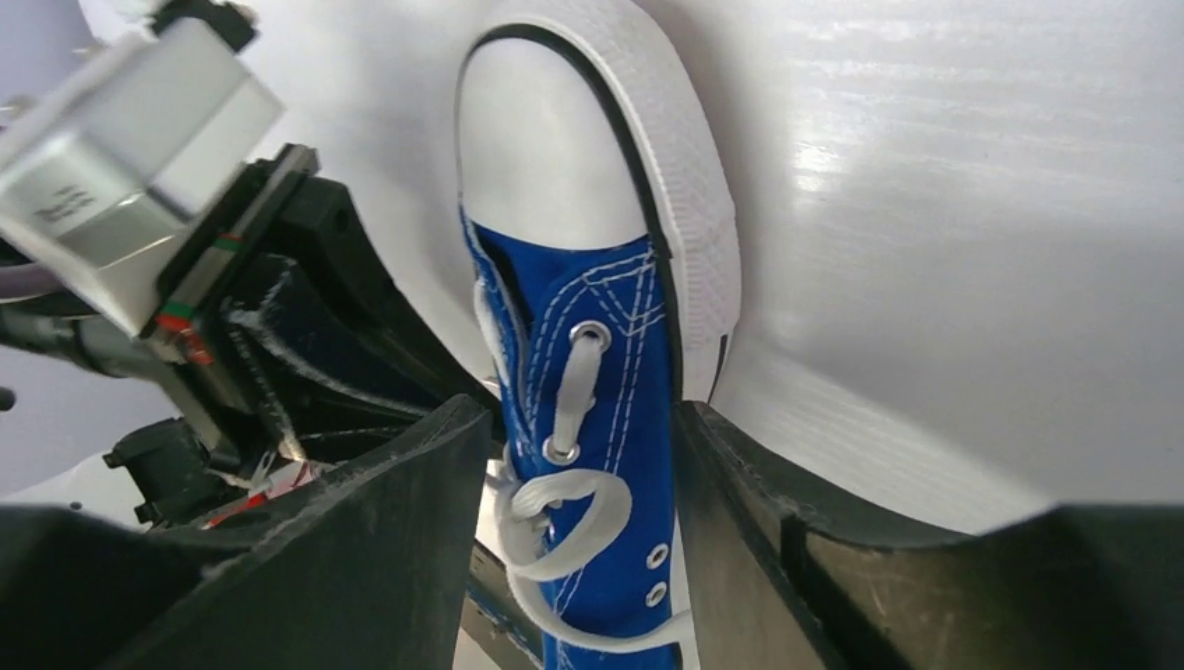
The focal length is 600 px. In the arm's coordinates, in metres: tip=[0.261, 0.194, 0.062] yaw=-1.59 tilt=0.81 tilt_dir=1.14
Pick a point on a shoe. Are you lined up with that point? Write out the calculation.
Shoe: at (598, 217)
Spot straight below the gripper: (592, 396)
Offset right in the image ≈ -0.005 m
Offset up in the image ≈ 0.045 m
Image right, in the arm's axes = (cos(yaw), sin(yaw)) = (cos(-1.59), sin(-1.59)) = (-0.019, -1.000)
Image up, in the arm's axes = (-sin(yaw), cos(yaw)) = (1.000, -0.019)
Move = offset right * image right + offset up * image up = -0.005 * (-0.019, -1.000) + 0.045 * (1.000, -0.019) = (0.045, 0.004) m
New position = tip + move = (0.261, 0.194) + (0.045, 0.004) = (0.306, 0.198) m
Distance to move = sqrt(0.045^2 + 0.004^2) = 0.045 m
Lined up (within 0.02 m)? 0.045 >= 0.02, so no
